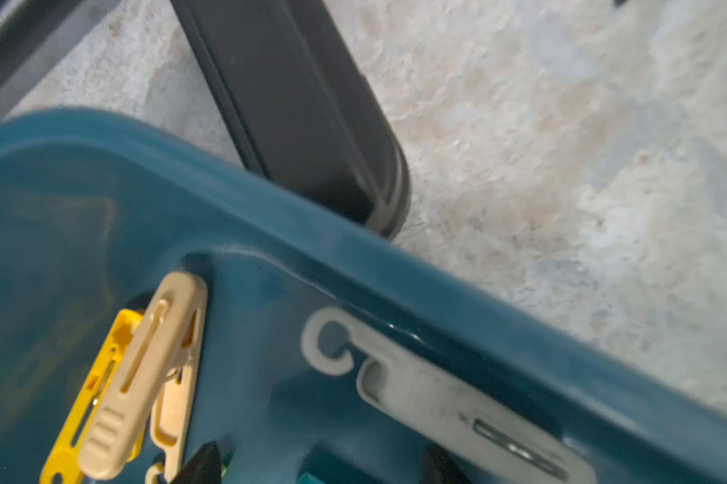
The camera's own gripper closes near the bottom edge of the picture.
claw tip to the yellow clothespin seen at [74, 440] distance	80 millimetres
